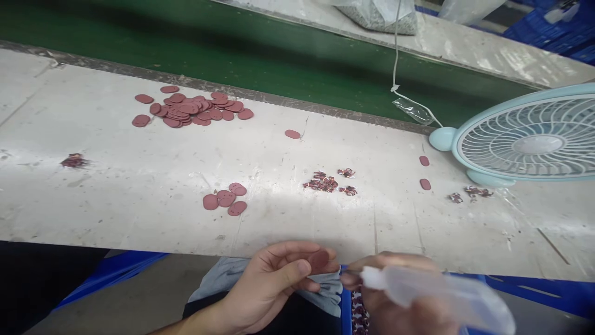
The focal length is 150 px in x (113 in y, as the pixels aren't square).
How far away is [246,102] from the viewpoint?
325mm

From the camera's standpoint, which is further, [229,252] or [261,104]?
[261,104]

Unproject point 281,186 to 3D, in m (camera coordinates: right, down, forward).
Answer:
(-0.022, 0.041, 0.282)

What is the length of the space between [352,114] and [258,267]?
44.1 cm

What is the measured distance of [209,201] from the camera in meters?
0.252

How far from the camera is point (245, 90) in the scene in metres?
0.337

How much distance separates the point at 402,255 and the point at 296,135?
0.294 metres

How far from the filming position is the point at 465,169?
0.377 m

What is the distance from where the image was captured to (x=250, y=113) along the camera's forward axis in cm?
31.8

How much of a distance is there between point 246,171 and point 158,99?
0.268m

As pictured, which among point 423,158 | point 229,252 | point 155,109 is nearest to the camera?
point 229,252

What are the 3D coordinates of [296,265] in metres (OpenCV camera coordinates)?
(0.004, 0.140, 0.163)

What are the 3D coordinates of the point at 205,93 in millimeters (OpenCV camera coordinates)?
(-189, -220, 313)

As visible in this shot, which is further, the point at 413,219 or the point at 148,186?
the point at 413,219

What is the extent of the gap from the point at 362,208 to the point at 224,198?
26.8 cm

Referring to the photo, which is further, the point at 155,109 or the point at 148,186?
the point at 155,109

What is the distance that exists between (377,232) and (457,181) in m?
0.286

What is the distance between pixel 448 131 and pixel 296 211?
16.84 inches

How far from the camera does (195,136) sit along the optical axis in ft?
0.944

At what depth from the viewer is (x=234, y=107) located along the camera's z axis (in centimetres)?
31.2

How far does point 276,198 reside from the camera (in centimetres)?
27.4

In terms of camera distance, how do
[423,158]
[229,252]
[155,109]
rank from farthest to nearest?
1. [423,158]
2. [155,109]
3. [229,252]

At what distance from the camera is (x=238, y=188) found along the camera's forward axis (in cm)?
26.6
